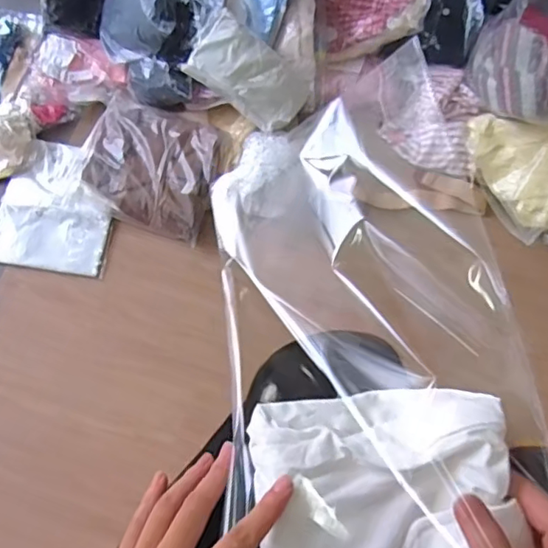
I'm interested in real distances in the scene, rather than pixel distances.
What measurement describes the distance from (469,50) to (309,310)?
596 mm

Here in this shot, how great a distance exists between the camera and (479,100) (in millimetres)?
1058

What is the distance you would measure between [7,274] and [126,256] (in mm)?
228

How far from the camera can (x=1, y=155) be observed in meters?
1.103

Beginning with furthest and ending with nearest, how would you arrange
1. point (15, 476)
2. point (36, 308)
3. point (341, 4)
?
point (341, 4), point (36, 308), point (15, 476)

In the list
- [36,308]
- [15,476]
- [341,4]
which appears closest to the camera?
[15,476]

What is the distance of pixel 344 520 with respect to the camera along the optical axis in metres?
0.356

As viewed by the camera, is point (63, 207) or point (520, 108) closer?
point (520, 108)

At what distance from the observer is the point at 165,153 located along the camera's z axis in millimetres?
1045

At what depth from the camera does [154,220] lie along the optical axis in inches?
41.37

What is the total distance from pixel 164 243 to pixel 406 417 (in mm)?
741

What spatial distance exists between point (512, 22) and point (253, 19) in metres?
0.462

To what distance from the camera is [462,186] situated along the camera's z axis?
107.5 centimetres

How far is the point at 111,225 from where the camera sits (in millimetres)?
1067

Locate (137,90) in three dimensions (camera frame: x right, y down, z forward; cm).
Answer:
(-27.2, -36.6, 111.4)

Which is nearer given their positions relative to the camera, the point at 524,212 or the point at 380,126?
the point at 524,212

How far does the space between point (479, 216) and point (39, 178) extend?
857 mm

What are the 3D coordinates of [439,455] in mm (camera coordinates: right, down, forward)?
(104, 114, 355)

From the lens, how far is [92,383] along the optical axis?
96.9cm

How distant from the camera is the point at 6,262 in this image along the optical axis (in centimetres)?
106.6

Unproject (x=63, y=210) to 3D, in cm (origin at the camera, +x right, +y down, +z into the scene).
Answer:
(-40.4, -12.2, 107.2)

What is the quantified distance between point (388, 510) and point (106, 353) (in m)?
0.727
